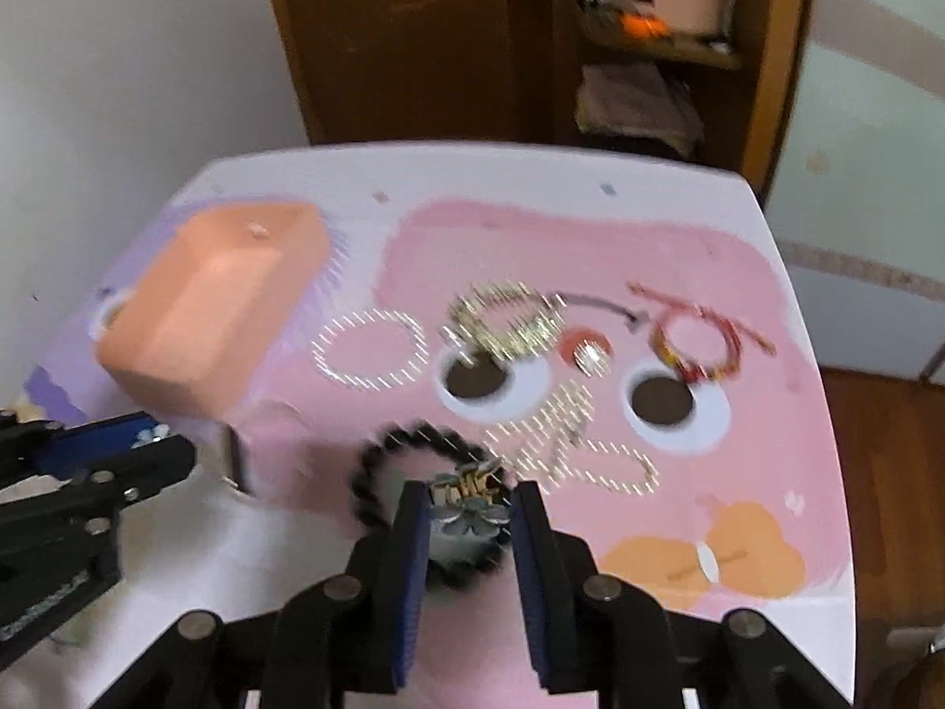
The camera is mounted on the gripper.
Q: What's the grasp width for the jewelry located at (355, 319) (mm)? A rough figure will do. Answer in a sentence.
A: The physical width of the jewelry located at (355, 319) comes out to 76 millimeters.
Q: depth of the jewelry located at (355, 319)
Measure in mm. A rough figure will do. Answer in a sentence.
A: The camera sees the jewelry located at (355, 319) at a depth of 329 millimeters.
